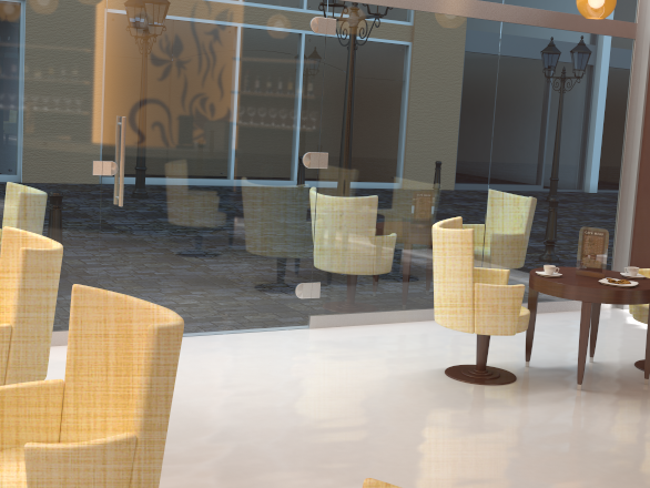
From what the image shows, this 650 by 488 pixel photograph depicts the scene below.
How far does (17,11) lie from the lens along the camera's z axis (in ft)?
20.6

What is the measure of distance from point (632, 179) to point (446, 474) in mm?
5132

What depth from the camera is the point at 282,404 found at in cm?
567

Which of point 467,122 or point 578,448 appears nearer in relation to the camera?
point 578,448

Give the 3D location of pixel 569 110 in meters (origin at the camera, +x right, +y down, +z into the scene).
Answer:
(2.15, -1.18, 8.55)

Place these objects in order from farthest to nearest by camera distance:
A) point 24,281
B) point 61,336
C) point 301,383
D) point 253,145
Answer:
1. point 253,145
2. point 61,336
3. point 301,383
4. point 24,281

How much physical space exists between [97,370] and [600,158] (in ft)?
20.7

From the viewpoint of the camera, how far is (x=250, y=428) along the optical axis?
5.23 m

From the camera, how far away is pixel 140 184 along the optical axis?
6810 mm

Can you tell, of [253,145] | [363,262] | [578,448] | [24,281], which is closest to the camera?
[24,281]

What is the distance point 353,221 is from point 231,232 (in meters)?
1.02

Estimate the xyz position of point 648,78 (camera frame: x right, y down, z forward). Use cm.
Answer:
(295, -151, 883)

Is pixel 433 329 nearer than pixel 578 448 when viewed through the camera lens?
No

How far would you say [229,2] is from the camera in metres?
6.91

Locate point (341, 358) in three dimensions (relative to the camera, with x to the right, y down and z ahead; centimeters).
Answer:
(11, 79, 677)

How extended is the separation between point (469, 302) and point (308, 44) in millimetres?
2378

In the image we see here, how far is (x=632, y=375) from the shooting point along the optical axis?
674cm

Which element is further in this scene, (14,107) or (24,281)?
(14,107)

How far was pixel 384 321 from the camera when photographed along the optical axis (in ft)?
26.0

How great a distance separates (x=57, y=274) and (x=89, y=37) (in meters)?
2.44

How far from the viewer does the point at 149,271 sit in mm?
6934

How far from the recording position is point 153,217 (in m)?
6.89

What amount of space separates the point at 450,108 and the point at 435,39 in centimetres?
57
